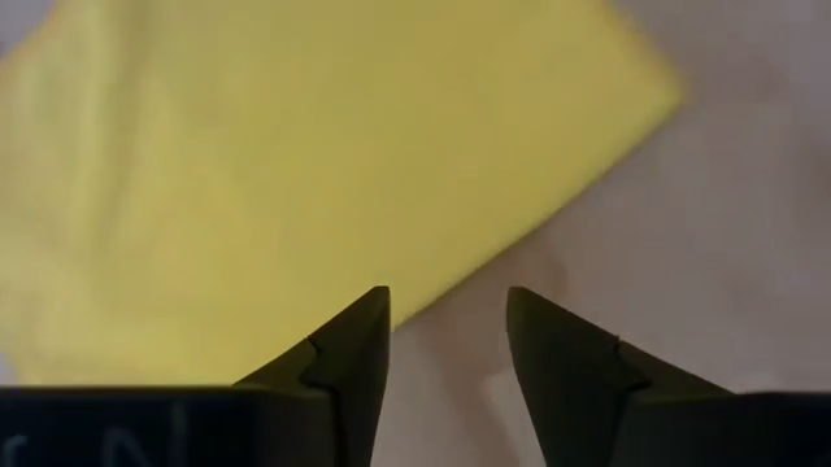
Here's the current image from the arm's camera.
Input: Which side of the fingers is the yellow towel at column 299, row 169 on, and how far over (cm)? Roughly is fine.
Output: left by 6 cm
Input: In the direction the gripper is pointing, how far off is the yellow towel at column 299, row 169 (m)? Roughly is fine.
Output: 0.07 m
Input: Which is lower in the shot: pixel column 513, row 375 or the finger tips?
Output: pixel column 513, row 375
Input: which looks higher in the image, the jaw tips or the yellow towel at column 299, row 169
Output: the yellow towel at column 299, row 169
